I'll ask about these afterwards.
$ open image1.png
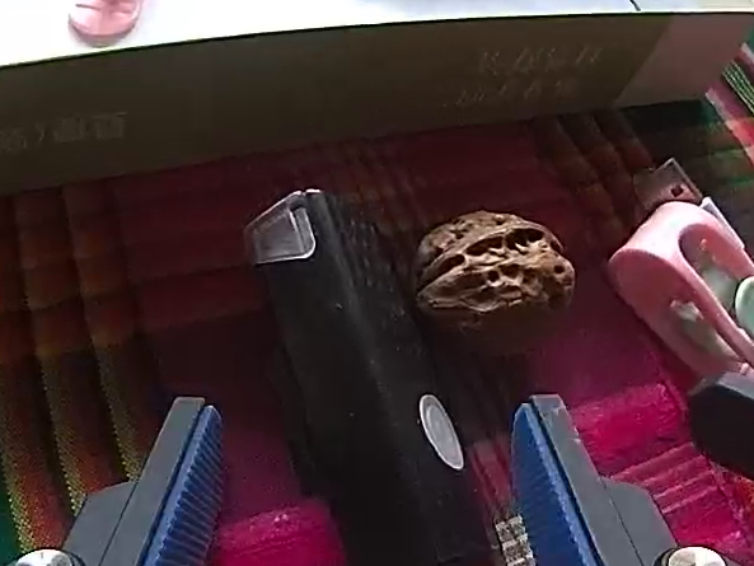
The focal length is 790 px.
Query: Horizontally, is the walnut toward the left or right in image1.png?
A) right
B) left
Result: A) right
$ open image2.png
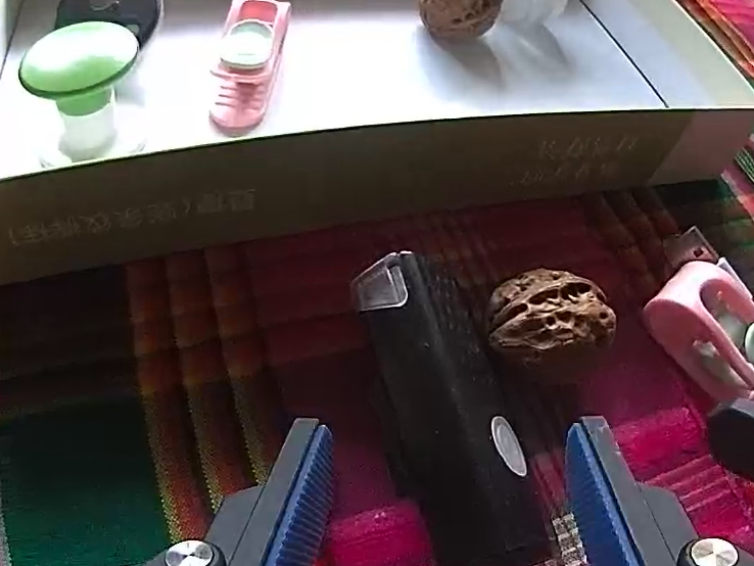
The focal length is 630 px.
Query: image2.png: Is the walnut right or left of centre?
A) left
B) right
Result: B) right
